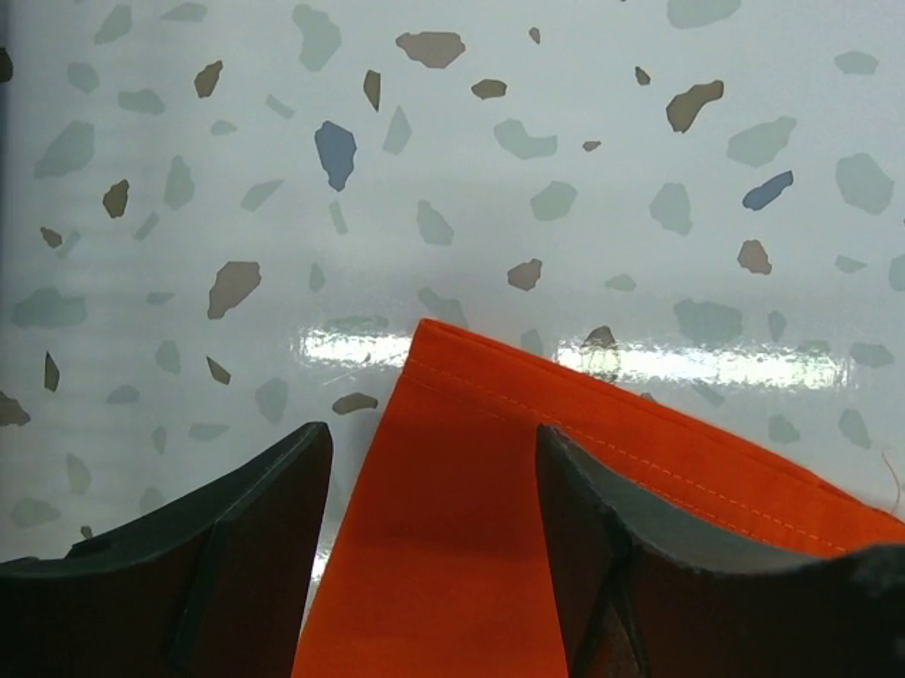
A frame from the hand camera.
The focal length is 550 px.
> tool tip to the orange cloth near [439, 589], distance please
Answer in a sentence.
The distance separating the orange cloth from the fingertips is 2.1 inches.
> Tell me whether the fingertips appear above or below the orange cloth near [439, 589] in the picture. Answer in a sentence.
The fingertips appear above the orange cloth near [439, 589] in the picture.
